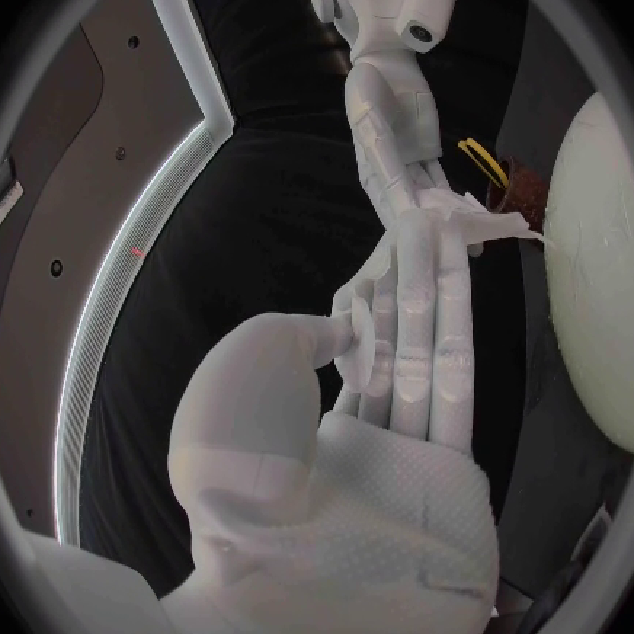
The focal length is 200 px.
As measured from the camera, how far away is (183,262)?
0.824 m

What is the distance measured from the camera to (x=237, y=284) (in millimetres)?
709

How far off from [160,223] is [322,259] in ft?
3.558

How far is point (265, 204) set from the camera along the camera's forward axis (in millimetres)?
816

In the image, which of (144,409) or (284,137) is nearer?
(144,409)

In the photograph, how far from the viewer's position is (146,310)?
792mm

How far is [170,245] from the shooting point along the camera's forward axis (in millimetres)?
896

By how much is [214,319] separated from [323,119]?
1.060 m

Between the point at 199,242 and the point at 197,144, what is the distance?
0.682 meters

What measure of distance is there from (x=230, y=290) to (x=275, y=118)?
1045mm

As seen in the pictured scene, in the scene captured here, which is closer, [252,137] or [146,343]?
[146,343]

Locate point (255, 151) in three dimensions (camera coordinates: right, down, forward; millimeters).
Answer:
(-366, -786, 992)

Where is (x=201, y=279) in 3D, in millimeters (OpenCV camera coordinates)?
(-496, -130, 761)

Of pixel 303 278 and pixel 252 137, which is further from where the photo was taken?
pixel 252 137

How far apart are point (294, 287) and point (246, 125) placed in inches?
48.96

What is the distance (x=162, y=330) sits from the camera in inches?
28.76

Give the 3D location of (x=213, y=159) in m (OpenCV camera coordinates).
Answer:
(-0.712, -0.872, 1.092)

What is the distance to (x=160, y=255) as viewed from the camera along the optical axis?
0.892 meters

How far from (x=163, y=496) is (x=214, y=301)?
2.191ft

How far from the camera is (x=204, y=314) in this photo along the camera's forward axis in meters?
0.702

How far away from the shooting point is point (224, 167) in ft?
3.309
